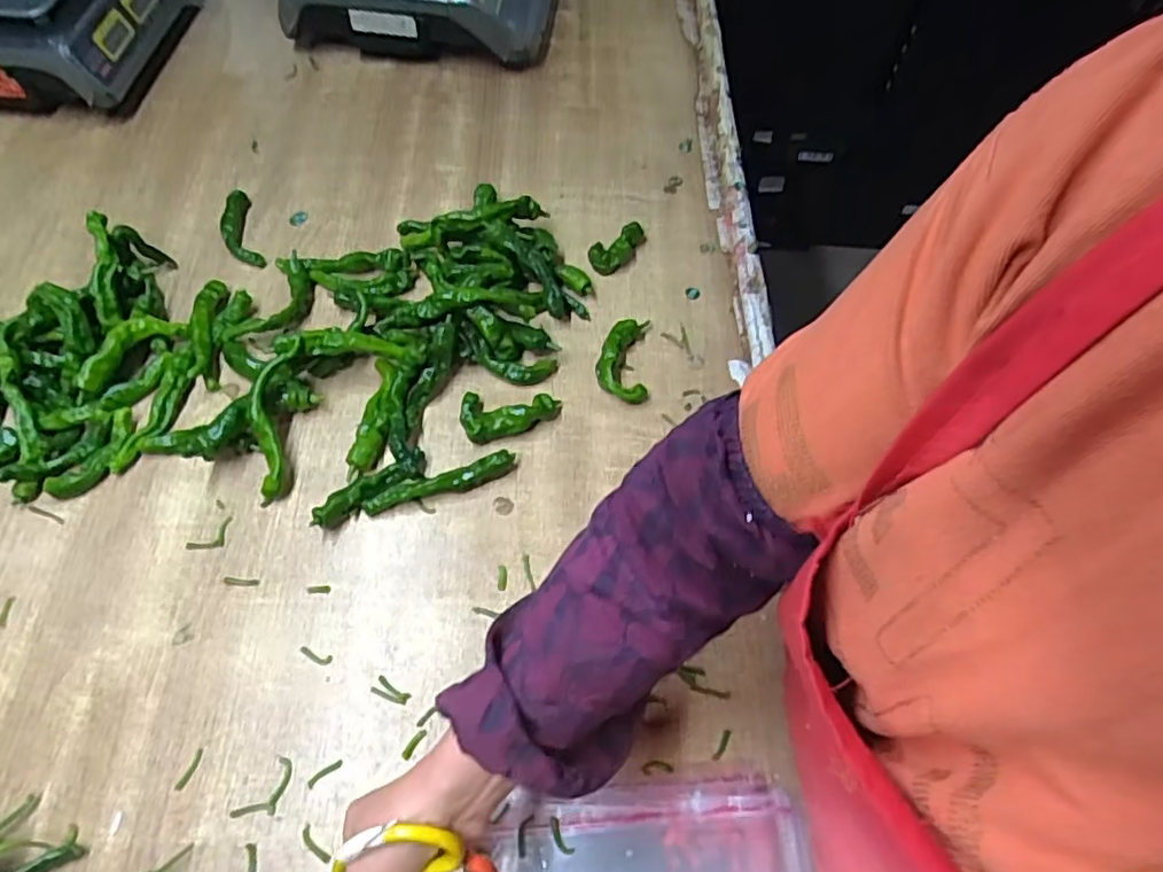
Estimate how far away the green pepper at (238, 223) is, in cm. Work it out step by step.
Edge pixels: (233, 189), (253, 267)
Physical size: about 8.9 cm
Size in pixels = sqrt((253 - 233)^2 + (267 - 189)^2) = 81 px
Focal length: about 680 px
Depth = focal length * physical size / size in pixels = 680 * 8.9 / 81 = 74.7 cm
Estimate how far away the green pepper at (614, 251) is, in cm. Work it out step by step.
Edge pixels: (590, 264), (645, 232)
Physical size: about 7.1 cm
Size in pixels = sqrt((645 - 590)^2 + (264 - 232)^2) = 64 px
Depth = focal length * physical size / size in pixels = 680 * 7.1 / 64 = 75.4 cm
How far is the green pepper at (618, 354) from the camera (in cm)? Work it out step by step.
Edge pixels: (629, 318), (628, 404)
Physical size: about 8.6 cm
Size in pixels = sqrt((629 - 628)^2 + (404 - 318)^2) = 86 px
Depth = focal length * physical size / size in pixels = 680 * 8.6 / 86 = 68.0 cm
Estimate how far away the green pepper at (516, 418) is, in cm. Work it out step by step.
Edge pixels: (460, 411), (561, 413)
Physical size: about 9.6 cm
Size in pixels = sqrt((561 - 460)^2 + (413 - 411)^2) = 101 px
Depth = focal length * physical size / size in pixels = 680 * 9.6 / 101 = 64.6 cm
